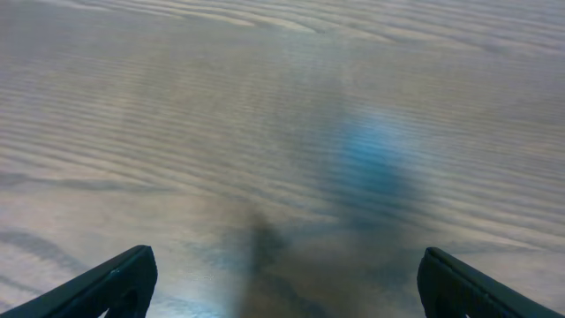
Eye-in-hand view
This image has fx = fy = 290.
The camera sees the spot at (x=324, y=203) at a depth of 20.2 cm.
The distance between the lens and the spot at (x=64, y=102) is 24.2 cm.
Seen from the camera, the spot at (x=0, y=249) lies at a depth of 18.8 cm.
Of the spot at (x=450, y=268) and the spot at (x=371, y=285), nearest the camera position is the spot at (x=450, y=268).
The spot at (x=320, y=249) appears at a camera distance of 18.8 cm.
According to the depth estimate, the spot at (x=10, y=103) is 24.2 cm from the camera.
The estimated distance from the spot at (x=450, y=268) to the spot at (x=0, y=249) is 26.0 cm.
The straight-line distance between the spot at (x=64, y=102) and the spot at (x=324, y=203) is 23.3 cm.
